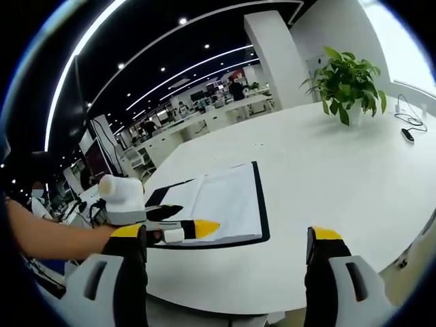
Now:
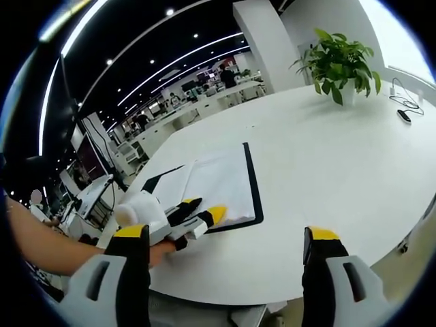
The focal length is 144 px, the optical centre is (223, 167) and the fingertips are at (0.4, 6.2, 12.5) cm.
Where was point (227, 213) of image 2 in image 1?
[236, 230]
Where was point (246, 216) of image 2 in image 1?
[254, 233]
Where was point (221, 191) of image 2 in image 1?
[230, 207]
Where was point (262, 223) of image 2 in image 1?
[268, 241]
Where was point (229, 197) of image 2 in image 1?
[237, 214]
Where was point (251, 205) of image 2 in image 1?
[258, 223]
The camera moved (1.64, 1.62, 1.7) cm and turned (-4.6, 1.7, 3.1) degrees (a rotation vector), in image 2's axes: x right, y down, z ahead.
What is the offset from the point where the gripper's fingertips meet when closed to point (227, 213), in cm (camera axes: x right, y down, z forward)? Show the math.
Match in image 1: (236, 230)
Lens distortion: small
With the camera's turn undone = (236, 230) rotated by (4.6, -1.7, -3.1) degrees = (234, 216)
Disparity in x = 234 - 227 = 7 px, too small to triangulate
Depth by eye ≈ 27.0 cm
Right of the camera ≈ 0.7 cm
Down from the camera ≈ 9.1 cm
From the fingertips = (right, down, depth) - fingertips = (0.7, 9.1, 27.0) - (0.4, 6.2, 12.5) = (0.3, 2.9, 14.5) cm
Between the fingers? no
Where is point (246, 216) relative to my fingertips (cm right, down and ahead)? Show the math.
Match in image 1: (254, 233)
Lens distortion: small
With the camera's turn undone = (254, 233) rotated by (4.6, -1.7, -3.1) degrees = (252, 218)
Disparity in x = 252 - 246 = 6 px, too small to triangulate
Depth by eye ≈ 24.8 cm
Right of the camera ≈ 4.2 cm
Down from the camera ≈ 8.9 cm
From the fingertips = (right, down, depth) - fingertips = (4.2, 8.9, 24.8) - (0.4, 6.2, 12.5) = (3.8, 2.7, 12.3) cm
Between the fingers? no
